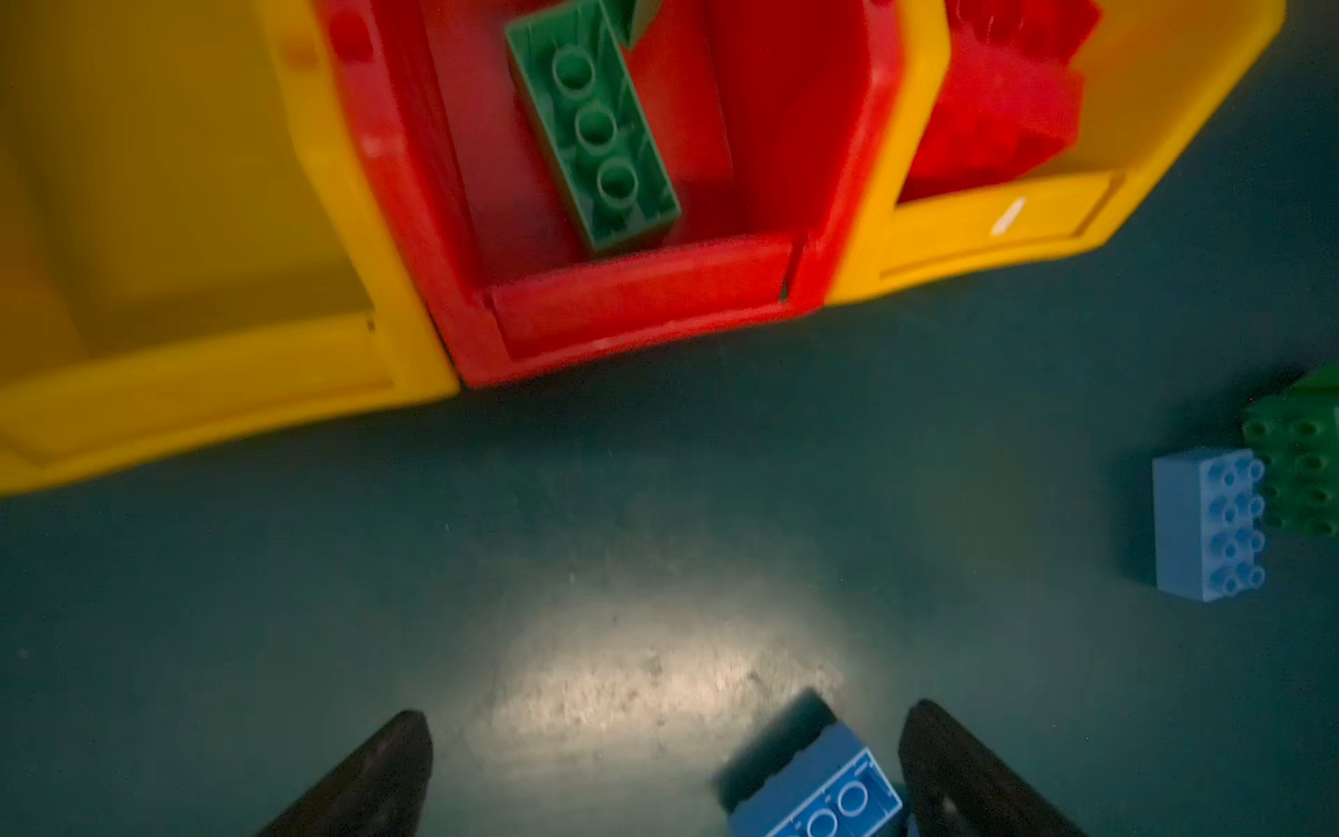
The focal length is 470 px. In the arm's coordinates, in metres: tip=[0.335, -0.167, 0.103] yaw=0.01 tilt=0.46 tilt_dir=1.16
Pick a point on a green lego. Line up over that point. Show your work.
Green lego: at (569, 68)
Where the gripper would land: (612, 565)
Error right in the picture ≈ -0.014 m
Error up in the picture ≈ 0.157 m
Picture right, in the arm's axes = (cos(yaw), sin(yaw)) = (cos(0.01), sin(0.01)) = (1.000, 0.010)
Picture up, in the arm's axes = (-sin(yaw), cos(yaw)) = (-0.010, 1.000)
Move = error right · picture right + error up · picture up = -0.014 · (1.000, 0.010) + 0.157 · (-0.010, 1.000) = (-0.016, 0.157) m
Goal = tip + move = (0.335, -0.167) + (-0.016, 0.157) = (0.319, -0.010) m
Length of the move = √((-0.016)² + 0.157²) = 0.158 m
Lined up before the move (within 0.02 m)? 0.158 ≥ 0.02, so no
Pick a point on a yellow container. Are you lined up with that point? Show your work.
Yellow container: at (1164, 59)
Where the gripper would land: (612, 565)
Error right in the picture ≈ 0.163 m
Error up in the picture ≈ 0.155 m
Picture right, in the arm's axes = (cos(yaw), sin(yaw)) = (cos(0.01), sin(0.01)) = (1.000, 0.010)
Picture up, in the arm's axes = (-sin(yaw), cos(yaw)) = (-0.010, 1.000)
Move = error right · picture right + error up · picture up = 0.163 · (1.000, 0.010) + 0.155 · (-0.010, 1.000) = (0.161, 0.157) m
Goal = tip + move = (0.335, -0.167) + (0.161, 0.157) = (0.496, -0.010) m
Length of the move = √(0.161² + 0.157²) = 0.225 m
Lined up (within 0.02 m)? 0.225 ≥ 0.02, so no
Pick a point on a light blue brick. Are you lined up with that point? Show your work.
Light blue brick: at (1206, 480)
Where the gripper would land: (612, 565)
Error right in the picture ≈ 0.273 m
Error up in the picture ≈ 0.025 m
Picture right, in the arm's axes = (cos(yaw), sin(yaw)) = (cos(0.01), sin(0.01)) = (1.000, 0.010)
Picture up, in the arm's axes = (-sin(yaw), cos(yaw)) = (-0.010, 1.000)
Move = error right · picture right + error up · picture up = 0.273 · (1.000, 0.010) + 0.025 · (-0.010, 1.000) = (0.273, 0.028) m
Goal = tip + move = (0.335, -0.167) + (0.273, 0.028) = (0.608, -0.139) m
Length of the move = √(0.273² + 0.028²) = 0.274 m
Lined up (within 0.02 m)? 0.274 ≥ 0.02, so no
